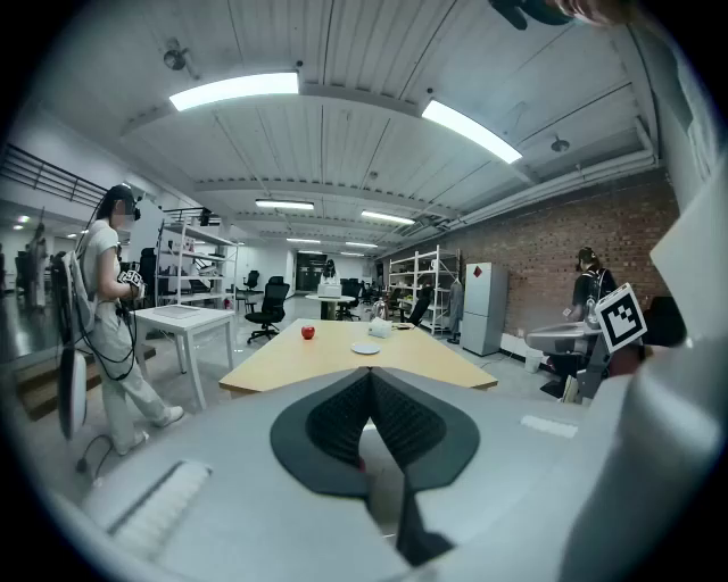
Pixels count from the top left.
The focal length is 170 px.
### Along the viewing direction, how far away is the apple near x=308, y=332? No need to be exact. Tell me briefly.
Approximately 0.9 m.

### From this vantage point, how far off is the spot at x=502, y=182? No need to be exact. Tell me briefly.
2.1 m.

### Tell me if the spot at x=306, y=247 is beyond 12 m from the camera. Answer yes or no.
No

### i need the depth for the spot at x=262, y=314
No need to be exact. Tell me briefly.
Approximately 2.6 m.

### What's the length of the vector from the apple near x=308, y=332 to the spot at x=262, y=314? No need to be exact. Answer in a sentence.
It comes to 2.2 m.

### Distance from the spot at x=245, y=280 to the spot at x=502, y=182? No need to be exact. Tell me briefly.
Approximately 7.5 m.

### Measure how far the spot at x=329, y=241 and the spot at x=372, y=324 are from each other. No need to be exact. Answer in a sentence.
I get 4.9 m.

